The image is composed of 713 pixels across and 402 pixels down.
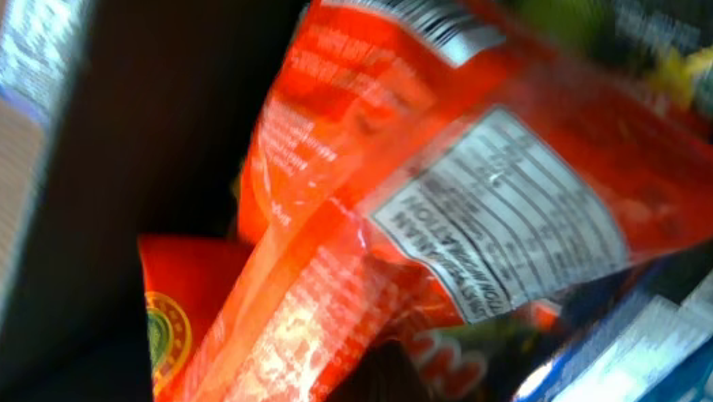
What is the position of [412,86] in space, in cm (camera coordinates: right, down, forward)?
(1.0, -2.0, 7.6)

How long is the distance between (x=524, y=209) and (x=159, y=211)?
0.338 ft

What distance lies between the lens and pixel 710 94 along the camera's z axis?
0.341 feet

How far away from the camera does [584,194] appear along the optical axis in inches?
2.78

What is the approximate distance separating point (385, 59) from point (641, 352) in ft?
0.31

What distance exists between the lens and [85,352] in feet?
0.45

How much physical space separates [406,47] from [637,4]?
0.07m

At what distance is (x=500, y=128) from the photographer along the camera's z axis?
0.236 feet

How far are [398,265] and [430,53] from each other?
37 millimetres

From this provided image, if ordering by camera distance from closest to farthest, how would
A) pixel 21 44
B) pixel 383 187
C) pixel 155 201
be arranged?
pixel 383 187 → pixel 155 201 → pixel 21 44

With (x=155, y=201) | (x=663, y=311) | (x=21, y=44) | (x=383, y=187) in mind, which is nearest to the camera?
(x=383, y=187)

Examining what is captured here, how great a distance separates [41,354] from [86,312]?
0.01 meters

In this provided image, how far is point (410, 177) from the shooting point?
0.244ft

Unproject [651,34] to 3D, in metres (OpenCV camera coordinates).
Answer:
(0.074, -0.042, 0.108)

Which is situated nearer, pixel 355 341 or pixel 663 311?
pixel 355 341

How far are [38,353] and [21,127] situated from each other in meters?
0.12

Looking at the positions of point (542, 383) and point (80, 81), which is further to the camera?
point (542, 383)

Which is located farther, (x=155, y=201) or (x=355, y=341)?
(x=155, y=201)

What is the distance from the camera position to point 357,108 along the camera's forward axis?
81 millimetres

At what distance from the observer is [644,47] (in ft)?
0.36

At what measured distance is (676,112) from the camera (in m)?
0.10

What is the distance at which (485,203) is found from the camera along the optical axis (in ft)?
0.24

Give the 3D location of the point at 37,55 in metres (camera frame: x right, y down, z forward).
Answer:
(-0.110, -0.050, 0.156)
